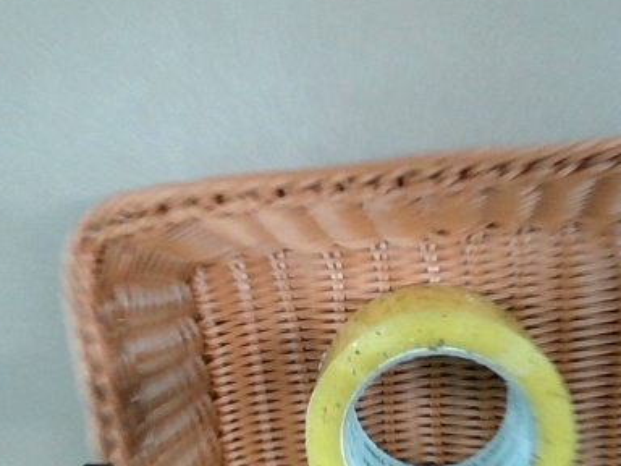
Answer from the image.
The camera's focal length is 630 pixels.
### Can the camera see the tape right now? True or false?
true

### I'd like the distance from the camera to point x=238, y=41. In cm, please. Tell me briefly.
Roughly 30.5 cm from the viewpoint.

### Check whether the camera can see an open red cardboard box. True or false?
false

